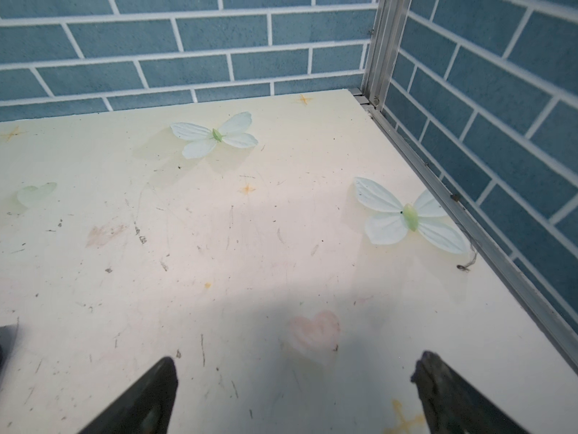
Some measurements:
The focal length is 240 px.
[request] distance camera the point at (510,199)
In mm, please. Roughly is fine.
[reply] Approximately 251 mm.
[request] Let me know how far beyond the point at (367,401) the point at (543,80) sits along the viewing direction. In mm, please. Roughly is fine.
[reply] Close to 73 mm.
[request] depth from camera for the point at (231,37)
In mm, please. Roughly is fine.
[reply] About 356 mm.
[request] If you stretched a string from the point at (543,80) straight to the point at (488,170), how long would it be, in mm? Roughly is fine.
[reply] Best guess: 85 mm.
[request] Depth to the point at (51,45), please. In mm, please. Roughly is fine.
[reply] 321 mm from the camera.
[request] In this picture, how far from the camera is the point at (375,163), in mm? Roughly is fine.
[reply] Looks like 284 mm.
